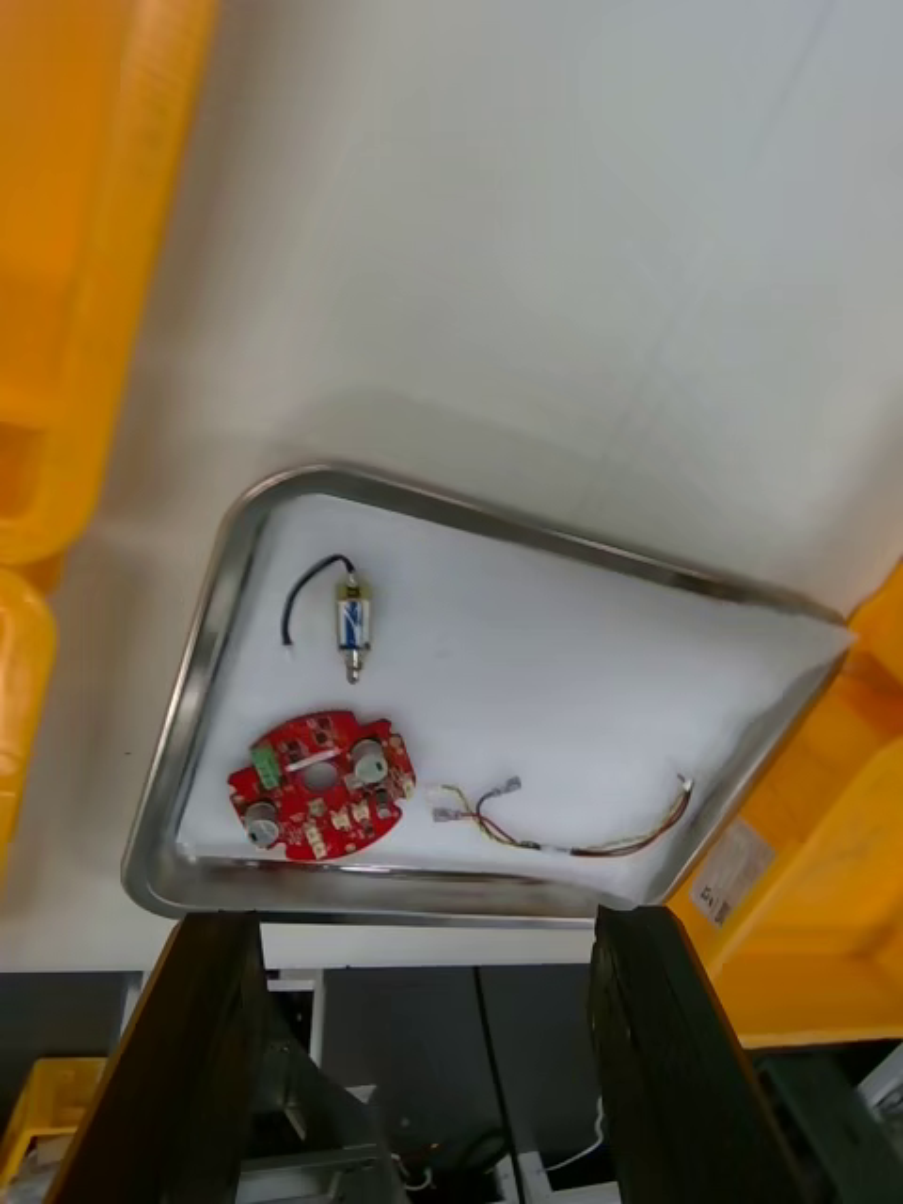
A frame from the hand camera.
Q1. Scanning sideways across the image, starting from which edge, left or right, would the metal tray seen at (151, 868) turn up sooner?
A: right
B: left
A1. B

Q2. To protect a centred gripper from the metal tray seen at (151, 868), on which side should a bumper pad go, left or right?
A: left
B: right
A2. A

